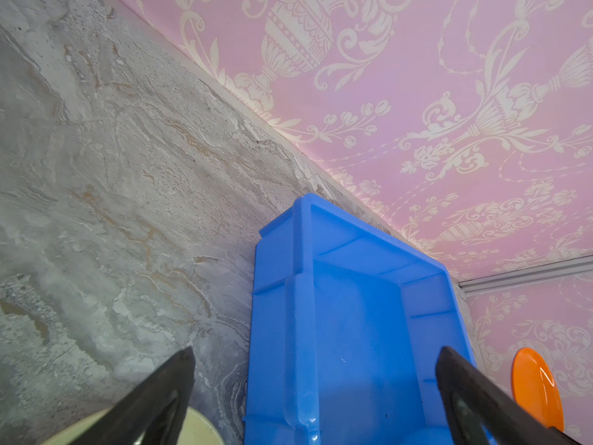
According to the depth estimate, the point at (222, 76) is 14.5 inches from the camera.
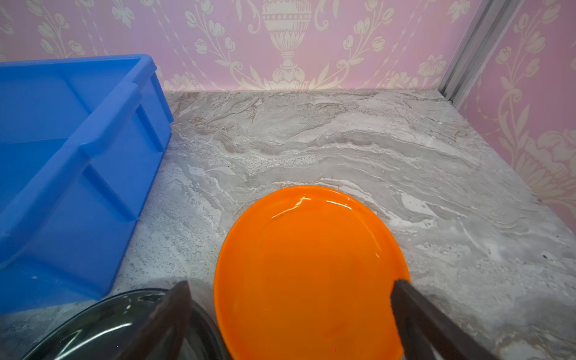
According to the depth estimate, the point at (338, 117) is 12.9 inches from the camera.
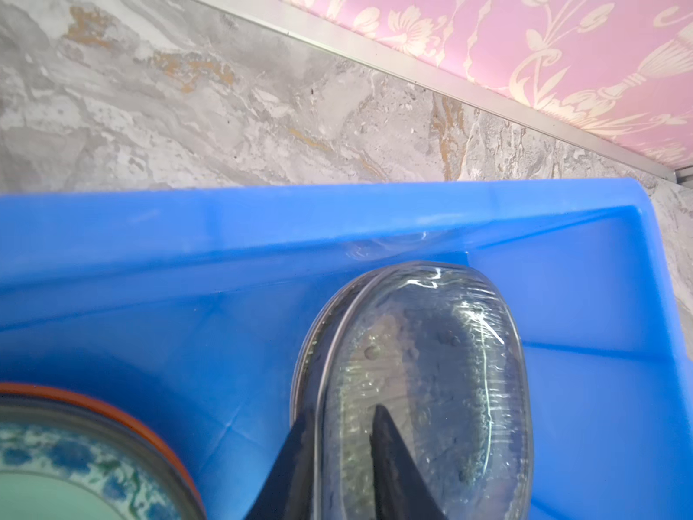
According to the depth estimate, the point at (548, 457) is 6.9 inches from the camera.
